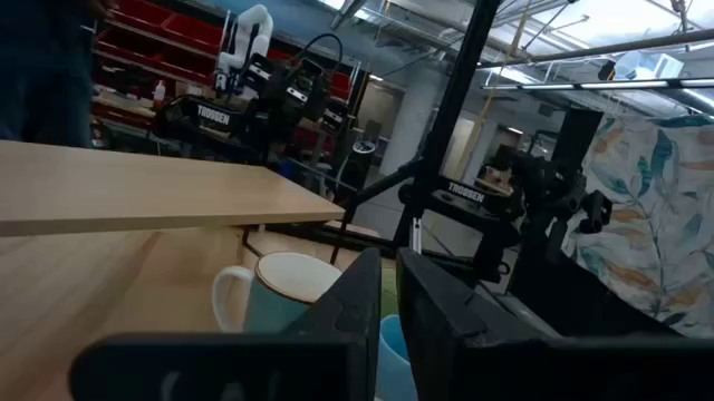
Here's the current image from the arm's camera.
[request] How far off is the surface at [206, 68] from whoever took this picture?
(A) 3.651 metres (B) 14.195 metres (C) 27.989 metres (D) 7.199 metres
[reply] (A)
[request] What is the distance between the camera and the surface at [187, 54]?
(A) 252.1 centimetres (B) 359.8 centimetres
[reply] (B)
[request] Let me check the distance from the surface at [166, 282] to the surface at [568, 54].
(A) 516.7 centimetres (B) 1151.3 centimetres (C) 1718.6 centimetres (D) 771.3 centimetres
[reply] (A)
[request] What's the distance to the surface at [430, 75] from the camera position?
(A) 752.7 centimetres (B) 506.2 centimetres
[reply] (B)
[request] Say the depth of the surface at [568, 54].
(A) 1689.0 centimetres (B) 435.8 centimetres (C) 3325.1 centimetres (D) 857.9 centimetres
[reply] (B)
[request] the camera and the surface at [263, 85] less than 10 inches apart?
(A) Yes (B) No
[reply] (B)
